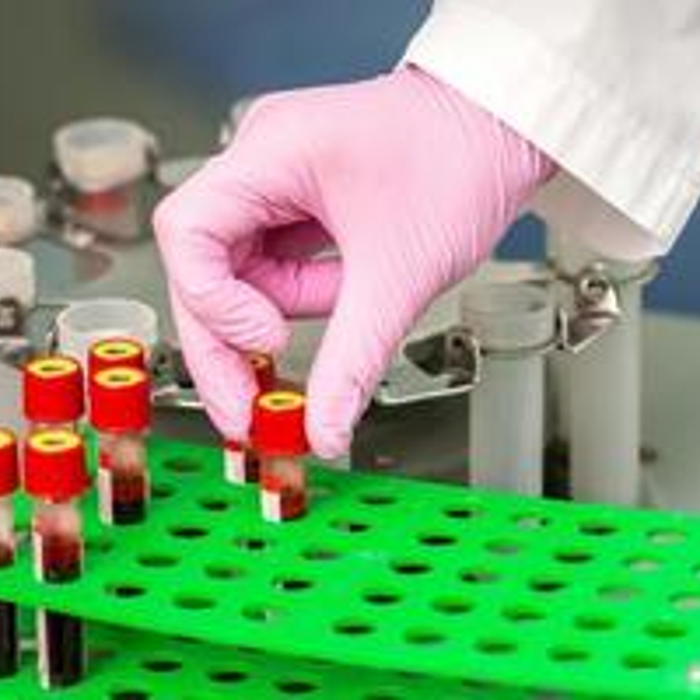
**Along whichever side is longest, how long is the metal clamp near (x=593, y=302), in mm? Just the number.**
43

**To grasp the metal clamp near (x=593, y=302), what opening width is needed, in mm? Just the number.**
28

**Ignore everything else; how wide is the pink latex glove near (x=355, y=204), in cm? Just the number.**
8.5

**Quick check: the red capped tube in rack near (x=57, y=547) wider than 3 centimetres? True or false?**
false

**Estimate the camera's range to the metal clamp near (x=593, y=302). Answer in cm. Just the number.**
146.6

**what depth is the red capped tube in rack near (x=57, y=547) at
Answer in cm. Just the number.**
129.8

